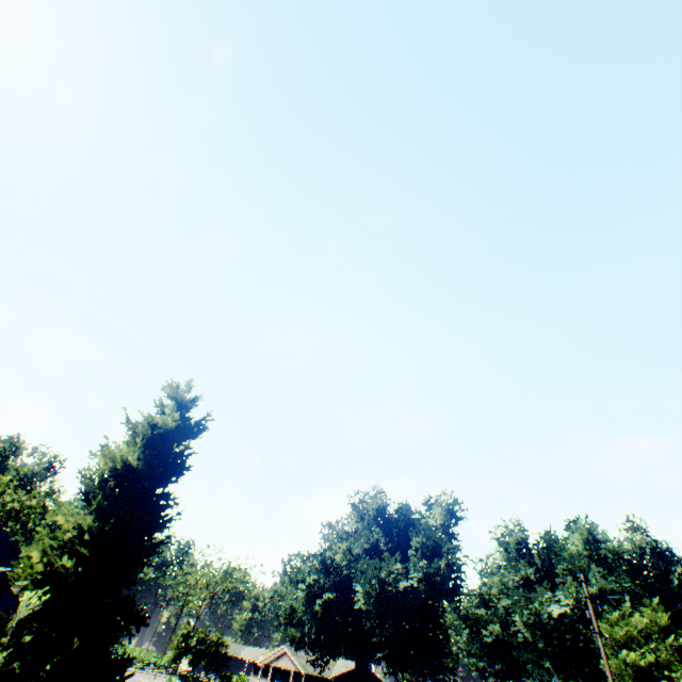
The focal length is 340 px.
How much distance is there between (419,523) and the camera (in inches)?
1630

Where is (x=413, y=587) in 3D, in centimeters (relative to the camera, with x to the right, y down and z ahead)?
(702, 2374, 3281)

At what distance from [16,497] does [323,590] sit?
54346 millimetres

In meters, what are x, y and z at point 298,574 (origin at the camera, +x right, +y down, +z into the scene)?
(-4.53, 25.17, 36.69)

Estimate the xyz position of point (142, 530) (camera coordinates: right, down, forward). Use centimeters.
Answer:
(-949, 903, 1628)

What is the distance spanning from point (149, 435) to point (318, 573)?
92.6ft

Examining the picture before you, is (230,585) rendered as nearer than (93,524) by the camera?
No

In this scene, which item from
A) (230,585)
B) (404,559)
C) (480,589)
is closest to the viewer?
(404,559)

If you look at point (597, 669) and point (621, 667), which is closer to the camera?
point (621, 667)

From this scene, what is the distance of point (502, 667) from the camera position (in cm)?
4612

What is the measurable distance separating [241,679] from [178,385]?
207 ft

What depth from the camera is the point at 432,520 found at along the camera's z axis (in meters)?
38.0

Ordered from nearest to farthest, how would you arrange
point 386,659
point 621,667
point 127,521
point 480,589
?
point 127,521 < point 621,667 < point 386,659 < point 480,589

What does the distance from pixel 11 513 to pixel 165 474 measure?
209ft

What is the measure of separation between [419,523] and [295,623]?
60.6 feet

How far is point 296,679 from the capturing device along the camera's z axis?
4997 centimetres

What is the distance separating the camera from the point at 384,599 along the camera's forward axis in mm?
31578

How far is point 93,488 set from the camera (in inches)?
659

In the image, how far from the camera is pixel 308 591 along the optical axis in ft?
116

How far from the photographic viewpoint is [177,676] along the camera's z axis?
5000 cm

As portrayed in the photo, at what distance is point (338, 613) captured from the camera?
3419 centimetres

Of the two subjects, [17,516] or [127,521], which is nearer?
[127,521]

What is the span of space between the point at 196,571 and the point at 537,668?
6473 cm
